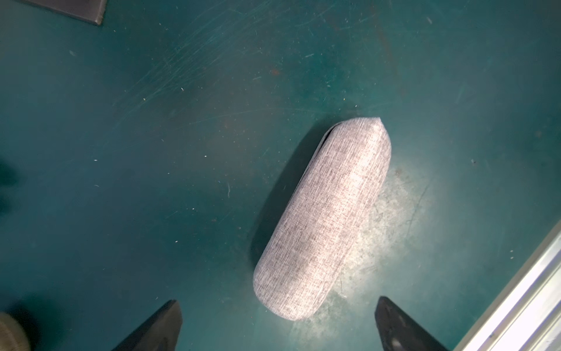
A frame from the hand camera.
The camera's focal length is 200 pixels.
Q1. how long the grey woven-fabric eyeglass case in real life
Report lengths in centimetres.
A1. 16.2cm

Q2. For my lab report, what is the width of the grey woven-fabric eyeglass case, in centimetres?
A2. 5.9cm

